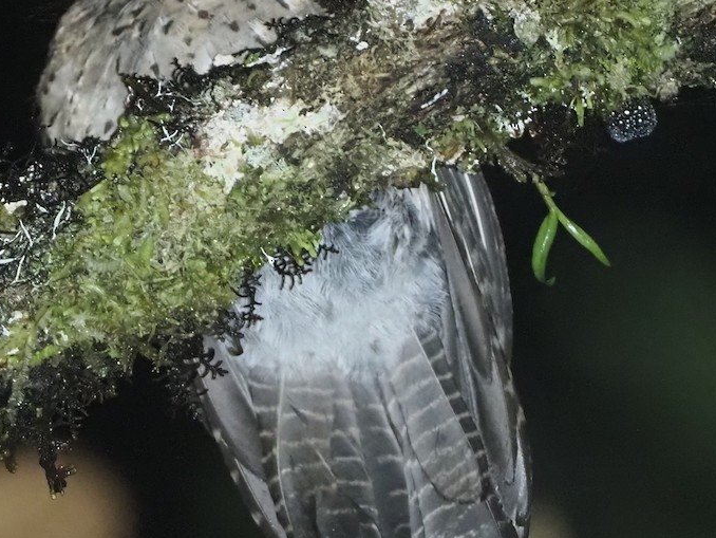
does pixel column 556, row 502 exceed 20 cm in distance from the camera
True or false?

true

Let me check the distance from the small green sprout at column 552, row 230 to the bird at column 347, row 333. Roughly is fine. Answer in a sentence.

The actual distance between the small green sprout at column 552, row 230 and the bird at column 347, row 333 is close to 7 cm.

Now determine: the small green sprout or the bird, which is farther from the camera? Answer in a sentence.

Given the small green sprout and the bird, the farther one from the lens is the bird.

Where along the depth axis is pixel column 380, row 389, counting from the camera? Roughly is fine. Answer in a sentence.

Pixel column 380, row 389 appears at a camera distance of 33 cm.

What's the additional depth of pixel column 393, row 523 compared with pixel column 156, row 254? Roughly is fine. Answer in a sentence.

The front-to-back separation from pixel column 156, row 254 back to pixel column 393, row 523 is 10 cm.

